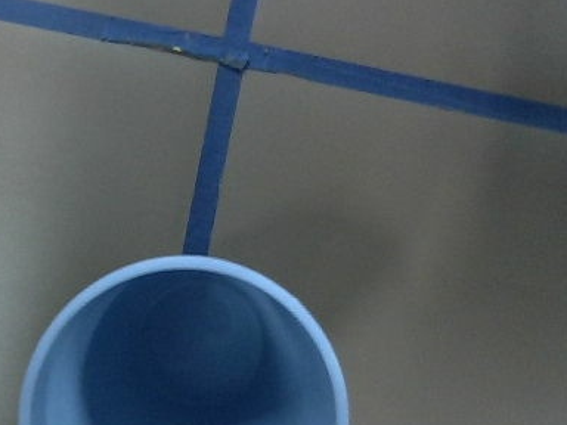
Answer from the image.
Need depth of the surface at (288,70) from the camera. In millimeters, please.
269

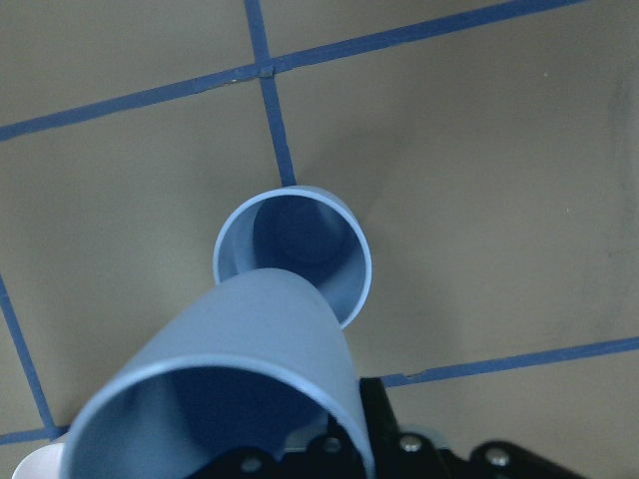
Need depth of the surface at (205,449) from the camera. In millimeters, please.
175

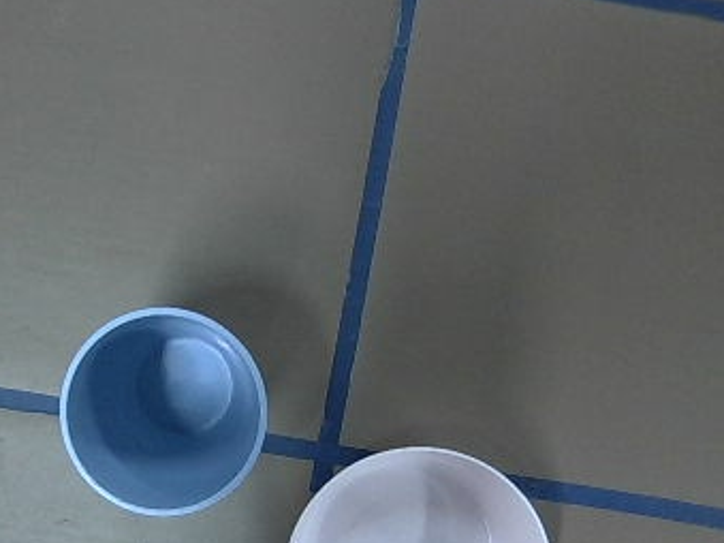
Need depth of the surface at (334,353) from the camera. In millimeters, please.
473

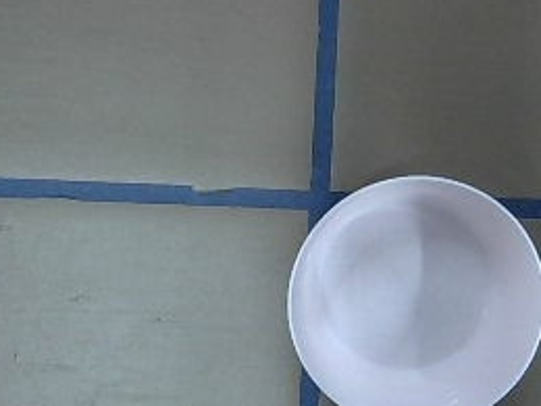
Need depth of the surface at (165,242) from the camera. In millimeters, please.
485

